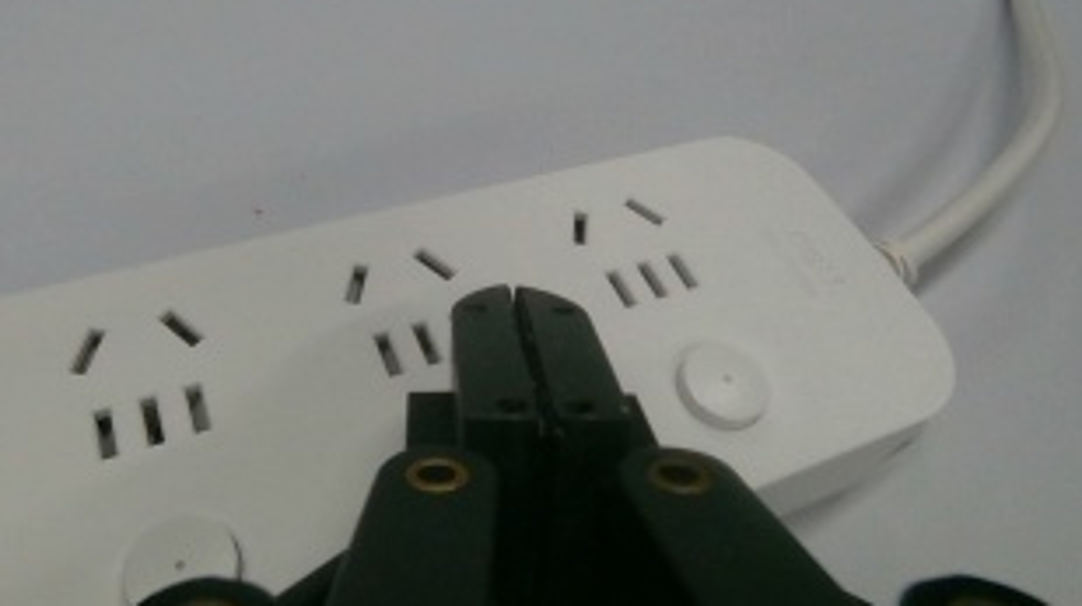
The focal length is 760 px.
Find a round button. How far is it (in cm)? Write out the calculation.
Location: (719, 376)
Edges: (682, 370), (766, 404)
Size in the image = sqrt((766 - 682)**2 + (404 - 370)**2) = 91 px
True size ~ 1.4 cm
Distance from the camera = focal length * true size / size in the image = 760 * 1.4 / 91 = 11.7 cm
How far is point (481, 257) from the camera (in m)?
0.13
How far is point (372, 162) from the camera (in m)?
0.18
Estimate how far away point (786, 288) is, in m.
0.13
